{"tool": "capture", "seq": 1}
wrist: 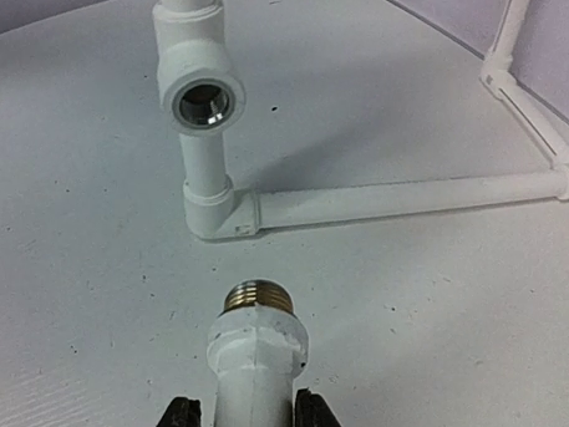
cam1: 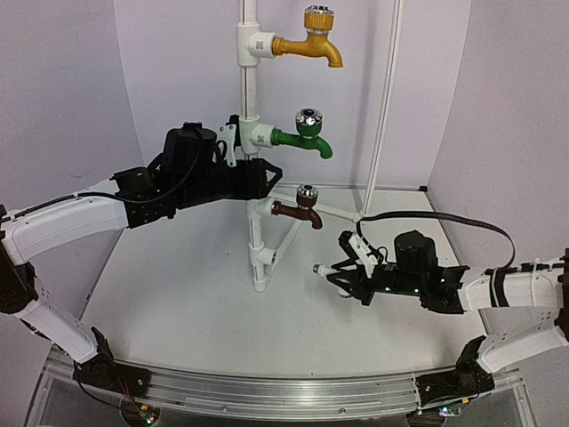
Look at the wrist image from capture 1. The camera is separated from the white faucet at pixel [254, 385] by eighty-eight millimetres.
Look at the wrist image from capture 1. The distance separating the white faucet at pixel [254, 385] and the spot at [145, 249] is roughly two hundred thirty-three millimetres.
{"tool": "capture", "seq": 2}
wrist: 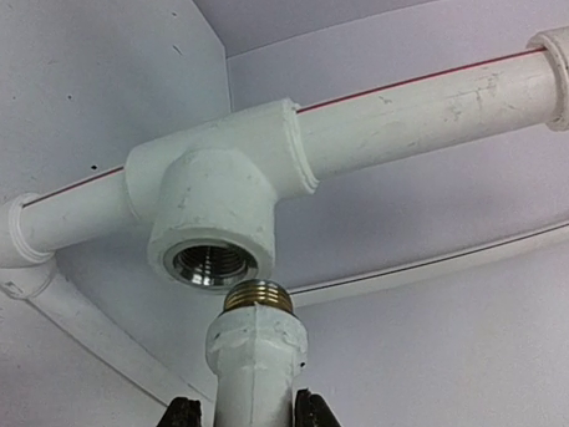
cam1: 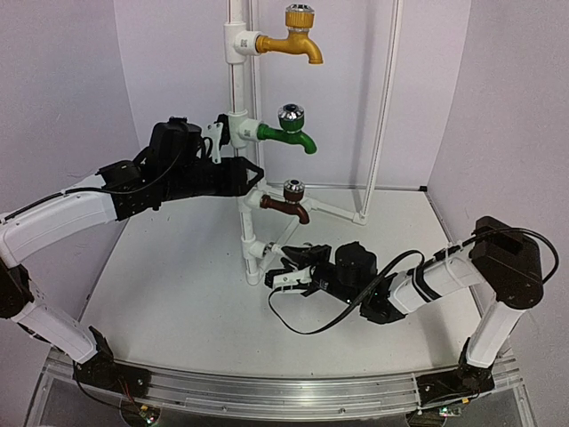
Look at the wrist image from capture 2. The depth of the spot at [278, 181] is one hundred thirty-five millimetres.
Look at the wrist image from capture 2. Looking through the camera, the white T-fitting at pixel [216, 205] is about one hundred twenty millimetres away.
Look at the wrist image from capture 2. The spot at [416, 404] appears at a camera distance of five hundred thirty-one millimetres.
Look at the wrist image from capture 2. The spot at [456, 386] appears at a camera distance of five hundred twenty-five millimetres.
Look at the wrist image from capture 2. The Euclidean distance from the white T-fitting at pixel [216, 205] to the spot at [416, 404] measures five hundred twenty-seven millimetres.
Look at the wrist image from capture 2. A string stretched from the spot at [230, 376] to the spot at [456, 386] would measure five hundred thirty-seven millimetres.
